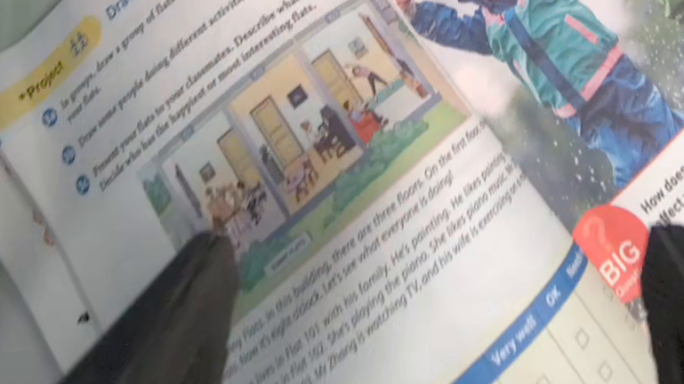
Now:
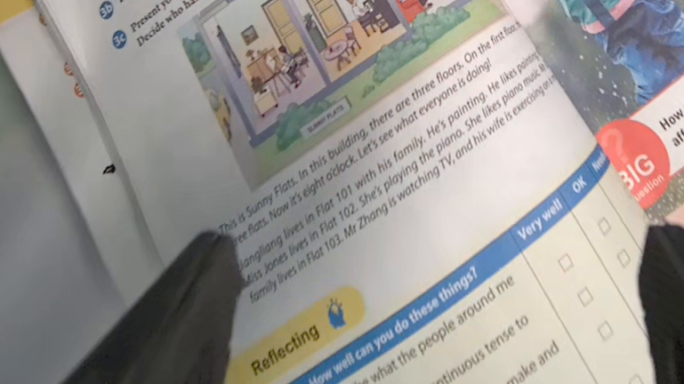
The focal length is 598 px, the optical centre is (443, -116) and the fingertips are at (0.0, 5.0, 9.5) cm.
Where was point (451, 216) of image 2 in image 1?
[421, 348]
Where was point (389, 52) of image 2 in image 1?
[347, 178]
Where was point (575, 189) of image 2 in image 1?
[550, 302]
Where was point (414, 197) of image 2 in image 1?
[382, 331]
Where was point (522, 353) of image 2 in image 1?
out of view
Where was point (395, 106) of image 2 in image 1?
[357, 234]
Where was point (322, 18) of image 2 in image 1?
[278, 148]
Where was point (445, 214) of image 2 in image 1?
[414, 347]
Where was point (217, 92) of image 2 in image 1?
[179, 234]
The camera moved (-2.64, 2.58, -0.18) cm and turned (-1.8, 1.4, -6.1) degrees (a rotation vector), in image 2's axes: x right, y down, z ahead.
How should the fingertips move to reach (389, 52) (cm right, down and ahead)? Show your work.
Match in image 1: (347, 178)
Lens distortion: small, but non-square pixels can throw off triangulation
Depth by eye ≈ 21.6 cm
Right of the camera ≈ -2.0 cm
Down from the camera ≈ 5.7 cm
From the fingertips = (right, down, depth) - fingertips = (-2.0, 5.7, 21.6) - (0.0, 5.0, 9.5) = (-2.0, 0.7, 12.1) cm
Would the fingertips close on that exact spot? no
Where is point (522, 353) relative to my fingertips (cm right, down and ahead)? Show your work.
Match in image 1: out of view, so can't triangulate
Depth by eye ≈ 18.9 cm
Right of the camera ≈ 2.5 cm
Down from the camera ≈ 13.9 cm
From the fingertips = (right, down, depth) - fingertips = (2.5, 13.9, 18.9) - (0.0, 5.0, 9.5) = (2.5, 8.9, 9.4) cm
Would the fingertips close on that exact spot? no
